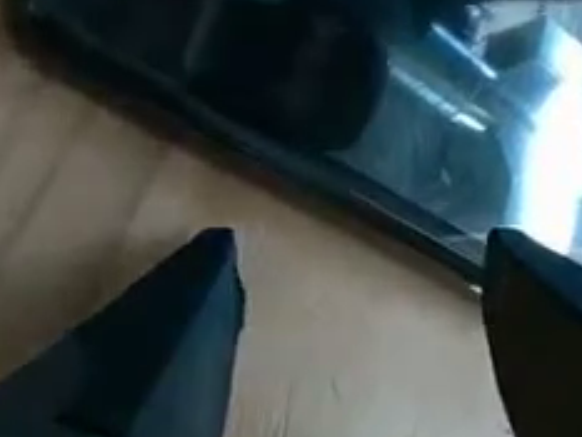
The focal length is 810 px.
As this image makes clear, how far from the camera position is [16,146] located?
0.090m

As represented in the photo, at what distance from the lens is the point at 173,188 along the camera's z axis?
102mm

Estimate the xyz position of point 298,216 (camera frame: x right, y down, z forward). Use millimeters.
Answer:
(1, -1, 115)

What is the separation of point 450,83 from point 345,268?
3.4 centimetres

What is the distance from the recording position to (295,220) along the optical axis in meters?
0.114

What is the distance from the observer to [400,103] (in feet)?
0.395

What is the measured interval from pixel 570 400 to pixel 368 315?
0.043m

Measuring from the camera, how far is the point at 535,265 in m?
0.092

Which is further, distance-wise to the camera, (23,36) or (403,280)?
(403,280)

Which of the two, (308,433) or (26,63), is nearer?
(26,63)

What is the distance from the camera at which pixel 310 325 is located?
0.115 metres

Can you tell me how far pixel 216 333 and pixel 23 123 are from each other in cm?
3.2

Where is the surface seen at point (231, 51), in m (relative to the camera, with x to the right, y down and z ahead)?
(-0.008, -0.021, 0.102)

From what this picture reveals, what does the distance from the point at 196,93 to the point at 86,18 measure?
0.053 ft

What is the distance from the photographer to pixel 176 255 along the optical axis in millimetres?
95

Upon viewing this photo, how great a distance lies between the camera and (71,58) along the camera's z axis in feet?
0.303

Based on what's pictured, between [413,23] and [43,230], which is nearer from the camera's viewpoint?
[43,230]

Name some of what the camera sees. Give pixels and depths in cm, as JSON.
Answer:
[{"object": "phone", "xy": [358, 111], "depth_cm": 11.5}]
